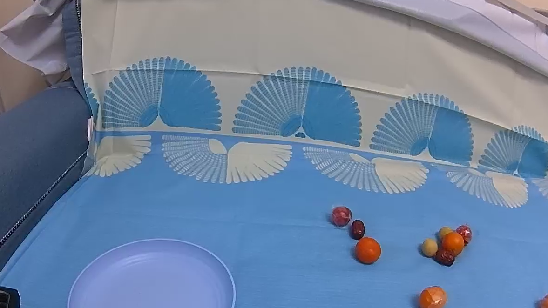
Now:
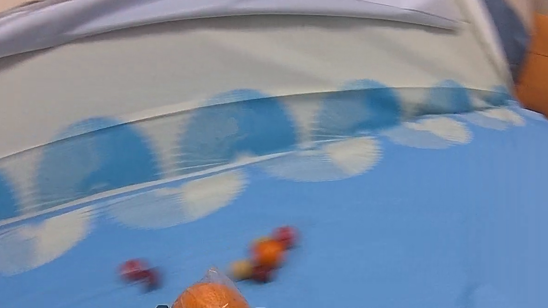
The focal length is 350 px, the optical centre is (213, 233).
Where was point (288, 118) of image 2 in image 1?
[472, 137]
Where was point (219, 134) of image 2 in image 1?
[413, 127]
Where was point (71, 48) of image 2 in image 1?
out of view
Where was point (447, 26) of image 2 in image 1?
out of view
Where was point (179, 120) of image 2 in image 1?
[385, 101]
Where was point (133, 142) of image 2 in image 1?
[341, 104]
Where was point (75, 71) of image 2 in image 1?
[310, 22]
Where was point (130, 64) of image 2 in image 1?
[360, 36]
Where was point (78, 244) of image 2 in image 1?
[275, 175]
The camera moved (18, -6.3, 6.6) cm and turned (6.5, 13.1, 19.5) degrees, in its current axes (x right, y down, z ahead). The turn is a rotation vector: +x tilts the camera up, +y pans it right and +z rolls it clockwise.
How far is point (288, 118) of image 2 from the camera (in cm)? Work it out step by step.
Same point in image 1: (472, 137)
Lens distortion: too large to triangulate
Estimated depth ≈ 70.2 cm
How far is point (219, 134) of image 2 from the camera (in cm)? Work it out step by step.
Same point in image 1: (413, 127)
Lens distortion: too large to triangulate
Estimated depth ≈ 68.9 cm
